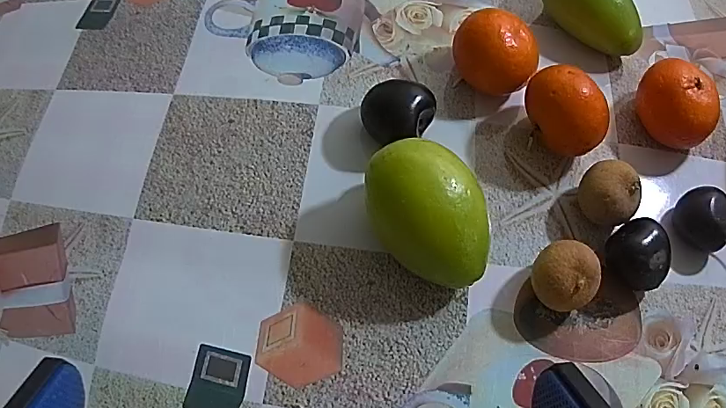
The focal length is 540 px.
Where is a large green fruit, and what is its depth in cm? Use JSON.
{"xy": [428, 214], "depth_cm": 16.6}
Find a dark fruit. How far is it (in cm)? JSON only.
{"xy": [638, 250], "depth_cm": 16.5}
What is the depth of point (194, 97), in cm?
23.2
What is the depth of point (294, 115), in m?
0.223
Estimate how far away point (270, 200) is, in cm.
20.8
